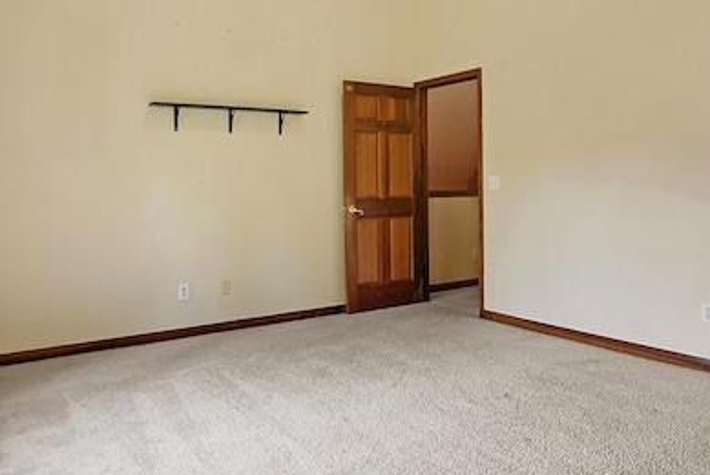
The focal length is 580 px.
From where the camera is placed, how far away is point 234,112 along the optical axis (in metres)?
4.55

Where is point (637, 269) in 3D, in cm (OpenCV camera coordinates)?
(174, 20, 341)

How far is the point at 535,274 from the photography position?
4.17 metres

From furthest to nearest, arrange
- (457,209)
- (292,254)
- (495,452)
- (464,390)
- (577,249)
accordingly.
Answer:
(457,209)
(292,254)
(577,249)
(464,390)
(495,452)

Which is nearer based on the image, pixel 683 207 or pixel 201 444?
pixel 201 444

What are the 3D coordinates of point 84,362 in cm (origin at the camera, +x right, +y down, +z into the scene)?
(-161, 74, 393)

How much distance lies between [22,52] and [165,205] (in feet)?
4.16

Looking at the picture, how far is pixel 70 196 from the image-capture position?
13.3 feet

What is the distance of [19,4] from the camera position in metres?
3.84

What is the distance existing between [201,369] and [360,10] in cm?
321

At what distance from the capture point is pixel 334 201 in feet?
16.6

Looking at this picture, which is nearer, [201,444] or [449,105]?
[201,444]

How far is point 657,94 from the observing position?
3.20 meters

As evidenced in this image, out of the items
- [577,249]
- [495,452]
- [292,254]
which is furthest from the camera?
[292,254]

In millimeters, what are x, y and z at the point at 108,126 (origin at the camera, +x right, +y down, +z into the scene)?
(-1620, -757, 4143)

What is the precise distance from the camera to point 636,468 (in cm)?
209

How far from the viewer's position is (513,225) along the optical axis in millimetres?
4336

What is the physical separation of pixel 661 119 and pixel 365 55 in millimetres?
2708

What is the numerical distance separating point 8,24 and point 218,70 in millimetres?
1275

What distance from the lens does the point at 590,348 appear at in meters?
3.68

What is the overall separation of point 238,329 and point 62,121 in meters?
1.86

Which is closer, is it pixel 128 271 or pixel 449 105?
pixel 128 271

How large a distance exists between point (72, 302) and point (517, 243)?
10.0 ft
